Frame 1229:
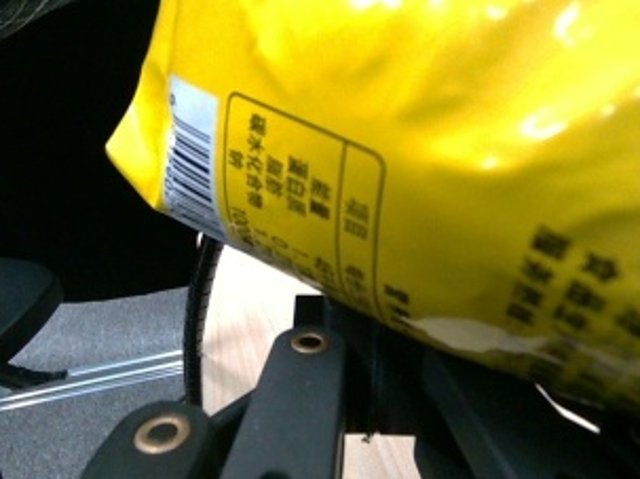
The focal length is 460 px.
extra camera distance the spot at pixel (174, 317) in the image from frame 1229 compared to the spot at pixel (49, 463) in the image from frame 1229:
14.9 inches
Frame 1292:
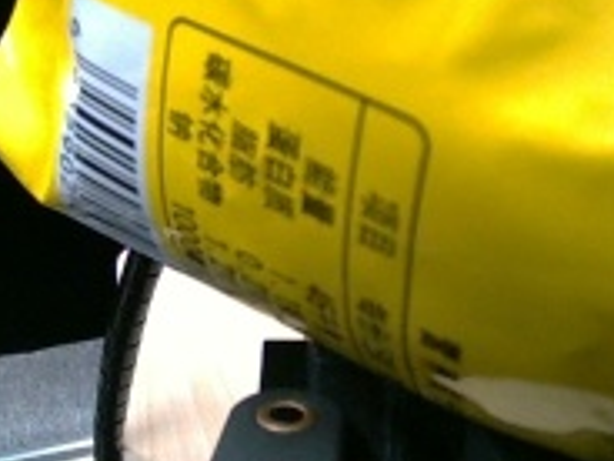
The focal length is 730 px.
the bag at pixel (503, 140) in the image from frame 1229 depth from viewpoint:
1.9 inches
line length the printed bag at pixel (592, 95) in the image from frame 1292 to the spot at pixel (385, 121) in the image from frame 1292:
0.6 inches
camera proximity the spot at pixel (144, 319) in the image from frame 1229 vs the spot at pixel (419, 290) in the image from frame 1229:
the spot at pixel (419, 290) in the image from frame 1229
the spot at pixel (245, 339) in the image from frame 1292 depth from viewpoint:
12.8 inches
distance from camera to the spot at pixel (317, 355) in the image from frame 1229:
2.8 inches
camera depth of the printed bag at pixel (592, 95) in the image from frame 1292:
2.0 inches
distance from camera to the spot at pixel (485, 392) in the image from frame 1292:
2.6 inches
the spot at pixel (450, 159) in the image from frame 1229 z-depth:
2.0 inches
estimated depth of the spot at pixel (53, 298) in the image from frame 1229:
11.4 inches
